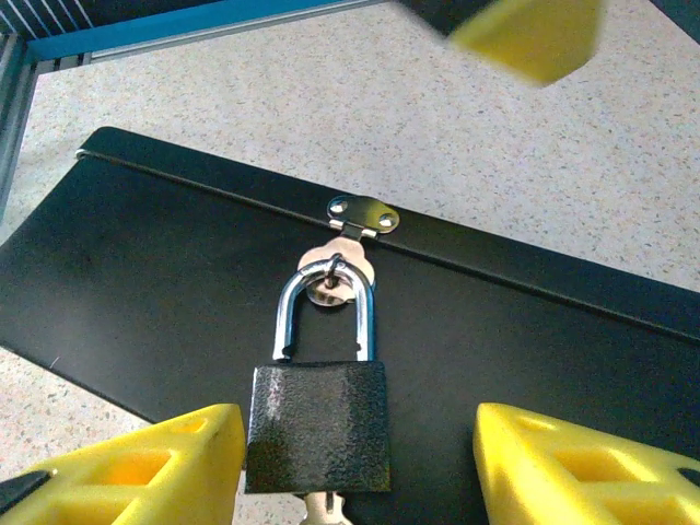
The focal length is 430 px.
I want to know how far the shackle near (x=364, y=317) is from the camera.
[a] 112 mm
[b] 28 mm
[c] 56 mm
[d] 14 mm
[a] 112 mm
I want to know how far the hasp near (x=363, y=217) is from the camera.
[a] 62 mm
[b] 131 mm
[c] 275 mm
[b] 131 mm
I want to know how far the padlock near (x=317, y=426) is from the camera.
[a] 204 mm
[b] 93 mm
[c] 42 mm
[b] 93 mm
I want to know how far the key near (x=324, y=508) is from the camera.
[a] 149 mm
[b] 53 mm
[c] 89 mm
[c] 89 mm
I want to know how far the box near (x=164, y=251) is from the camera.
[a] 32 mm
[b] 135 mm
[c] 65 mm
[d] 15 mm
[b] 135 mm
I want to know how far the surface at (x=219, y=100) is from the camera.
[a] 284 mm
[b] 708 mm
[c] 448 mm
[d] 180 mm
[c] 448 mm
